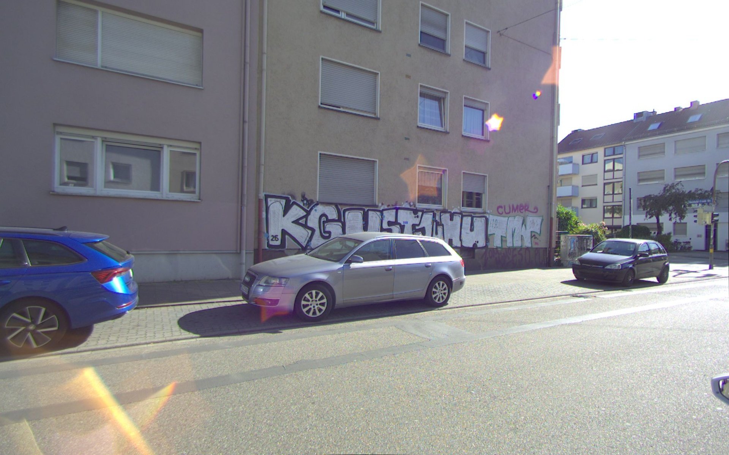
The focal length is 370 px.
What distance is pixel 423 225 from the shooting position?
1326cm

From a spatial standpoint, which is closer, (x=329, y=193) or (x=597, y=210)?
(x=329, y=193)

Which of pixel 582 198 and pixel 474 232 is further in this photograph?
pixel 582 198

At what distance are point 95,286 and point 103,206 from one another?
4498 mm

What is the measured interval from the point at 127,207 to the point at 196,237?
162 centimetres

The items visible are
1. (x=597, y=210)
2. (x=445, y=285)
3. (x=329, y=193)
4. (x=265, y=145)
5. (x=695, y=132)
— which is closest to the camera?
(x=445, y=285)

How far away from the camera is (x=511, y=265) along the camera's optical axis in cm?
1540

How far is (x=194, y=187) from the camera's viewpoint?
967 cm

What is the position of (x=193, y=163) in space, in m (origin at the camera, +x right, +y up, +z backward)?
(-4.48, 1.65, -9.60)

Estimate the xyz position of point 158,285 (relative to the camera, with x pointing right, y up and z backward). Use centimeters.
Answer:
(-470, -120, -841)

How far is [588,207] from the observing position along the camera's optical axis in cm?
4769

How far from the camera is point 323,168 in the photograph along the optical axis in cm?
1134

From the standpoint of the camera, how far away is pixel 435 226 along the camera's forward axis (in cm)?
1349

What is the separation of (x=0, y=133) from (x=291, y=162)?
612cm

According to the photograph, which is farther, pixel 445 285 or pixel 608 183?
pixel 608 183

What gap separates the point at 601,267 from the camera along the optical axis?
11.7 m

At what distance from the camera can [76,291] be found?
4.79 meters

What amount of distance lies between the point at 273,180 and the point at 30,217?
5.29 metres

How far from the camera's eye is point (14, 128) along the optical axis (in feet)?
25.3

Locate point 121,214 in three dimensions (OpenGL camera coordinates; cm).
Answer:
(-569, 35, -864)

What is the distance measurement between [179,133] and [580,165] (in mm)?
51450

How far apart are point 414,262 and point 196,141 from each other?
20.9 ft

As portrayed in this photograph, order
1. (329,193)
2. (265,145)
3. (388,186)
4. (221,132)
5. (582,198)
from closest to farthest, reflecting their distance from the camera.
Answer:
1. (221,132)
2. (265,145)
3. (329,193)
4. (388,186)
5. (582,198)
